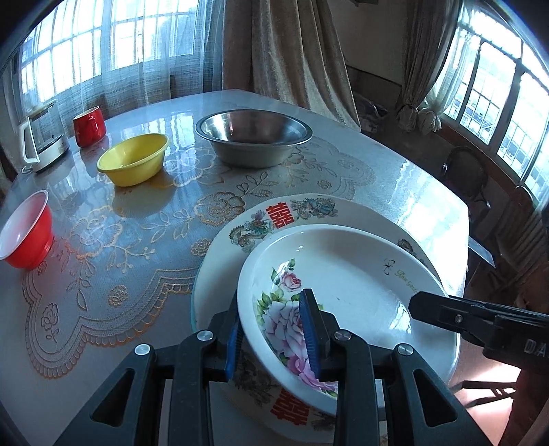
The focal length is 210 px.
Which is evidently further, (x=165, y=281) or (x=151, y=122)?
(x=151, y=122)

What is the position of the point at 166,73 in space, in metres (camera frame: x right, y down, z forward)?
(-0.507, -0.790, 0.672)

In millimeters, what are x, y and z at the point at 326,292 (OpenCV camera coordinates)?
(38, 38, 142)

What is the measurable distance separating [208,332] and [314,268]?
95 millimetres

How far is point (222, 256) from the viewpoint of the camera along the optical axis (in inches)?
5.48

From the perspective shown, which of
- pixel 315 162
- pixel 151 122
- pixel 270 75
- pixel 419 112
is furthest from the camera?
pixel 419 112

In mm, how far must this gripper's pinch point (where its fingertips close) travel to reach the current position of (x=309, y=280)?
31

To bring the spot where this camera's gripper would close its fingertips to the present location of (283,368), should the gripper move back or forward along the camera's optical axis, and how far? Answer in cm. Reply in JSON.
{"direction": "back", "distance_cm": 5.8}

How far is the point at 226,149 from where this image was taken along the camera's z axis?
0.810 ft

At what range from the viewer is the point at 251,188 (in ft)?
0.838

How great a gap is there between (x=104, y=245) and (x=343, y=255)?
0.236 meters

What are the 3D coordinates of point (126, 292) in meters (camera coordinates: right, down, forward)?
(-0.126, 0.046, 0.145)

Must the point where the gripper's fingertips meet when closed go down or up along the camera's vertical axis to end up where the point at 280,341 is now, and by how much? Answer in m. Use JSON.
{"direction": "down", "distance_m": 0.024}

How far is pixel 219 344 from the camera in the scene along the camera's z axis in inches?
2.89

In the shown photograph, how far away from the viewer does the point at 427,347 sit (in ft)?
0.326

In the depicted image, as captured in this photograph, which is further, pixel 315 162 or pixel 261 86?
pixel 261 86

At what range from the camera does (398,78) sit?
130.0cm

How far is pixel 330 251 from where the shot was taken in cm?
16.0

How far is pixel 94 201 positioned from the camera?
0.694 feet

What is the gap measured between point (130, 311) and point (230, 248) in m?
0.101

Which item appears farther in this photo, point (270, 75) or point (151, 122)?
point (270, 75)

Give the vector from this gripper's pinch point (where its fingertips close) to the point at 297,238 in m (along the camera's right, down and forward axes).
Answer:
(0.018, -0.035, 0.020)

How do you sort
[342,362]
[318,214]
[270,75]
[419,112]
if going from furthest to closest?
1. [419,112]
2. [270,75]
3. [318,214]
4. [342,362]

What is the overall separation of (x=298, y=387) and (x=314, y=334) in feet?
0.077

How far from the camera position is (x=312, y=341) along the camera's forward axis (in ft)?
0.257

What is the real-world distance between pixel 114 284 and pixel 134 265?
28 mm

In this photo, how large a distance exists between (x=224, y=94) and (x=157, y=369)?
0.839 m
